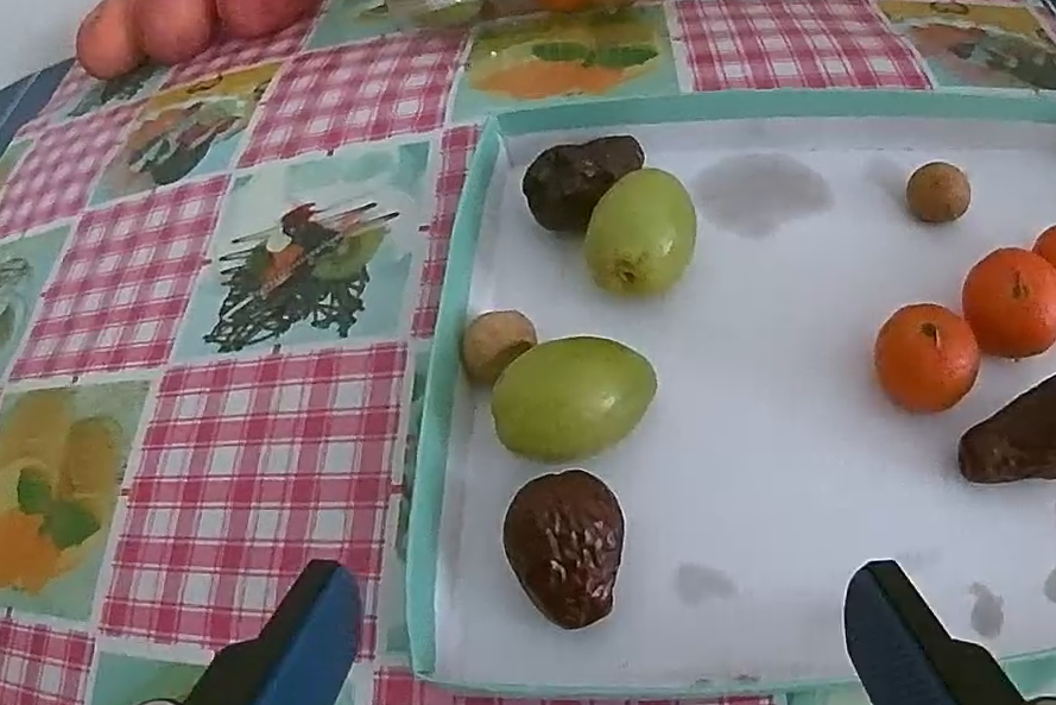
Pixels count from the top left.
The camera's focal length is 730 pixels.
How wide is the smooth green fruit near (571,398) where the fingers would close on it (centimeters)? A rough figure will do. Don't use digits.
five centimetres
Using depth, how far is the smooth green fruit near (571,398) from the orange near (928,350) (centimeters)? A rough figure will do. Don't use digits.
eleven centimetres
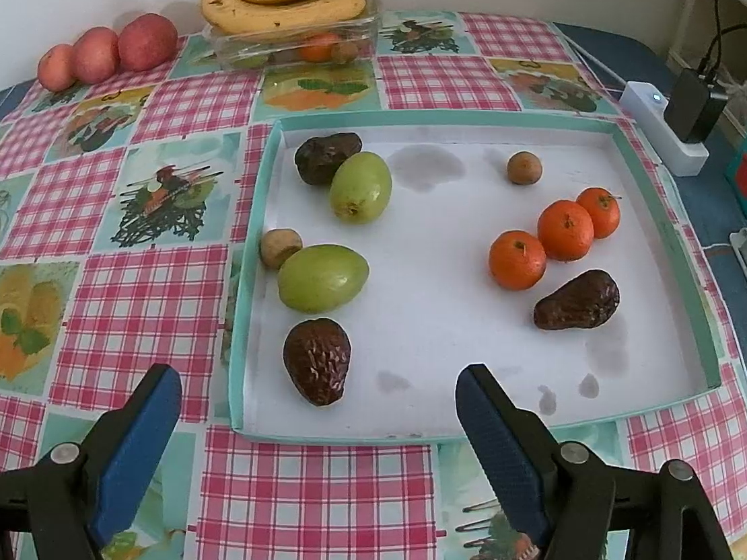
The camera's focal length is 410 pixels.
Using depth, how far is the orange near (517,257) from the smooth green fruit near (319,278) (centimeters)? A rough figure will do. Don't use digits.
eleven centimetres
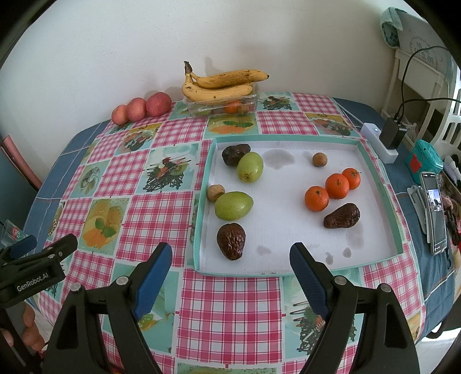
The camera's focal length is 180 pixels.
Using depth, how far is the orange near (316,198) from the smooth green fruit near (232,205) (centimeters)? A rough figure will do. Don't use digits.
eleven centimetres
